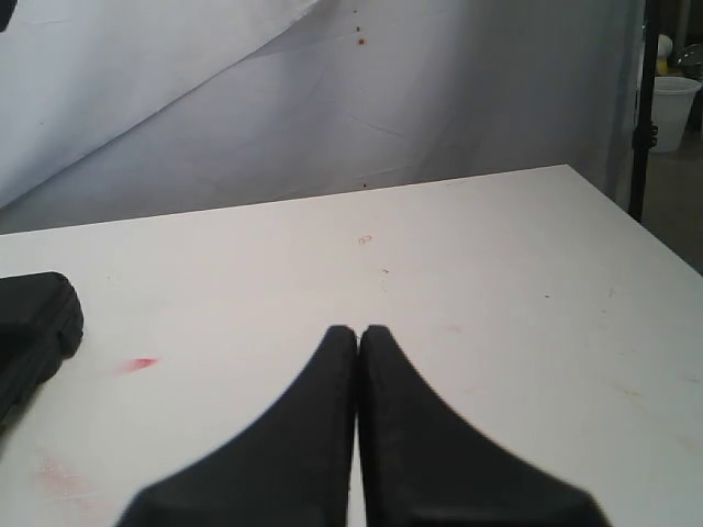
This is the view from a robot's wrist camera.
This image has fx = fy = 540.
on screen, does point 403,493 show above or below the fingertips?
Point 403,493 appears below the fingertips in the picture.
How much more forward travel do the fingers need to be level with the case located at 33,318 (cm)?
Still 27.6 cm.
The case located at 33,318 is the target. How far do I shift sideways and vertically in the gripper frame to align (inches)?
It's 9.5 in left and 5.1 in down in the gripper's frame.
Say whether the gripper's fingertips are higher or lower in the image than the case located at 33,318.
In the image, the gripper's fingertips appear lower than the case located at 33,318.
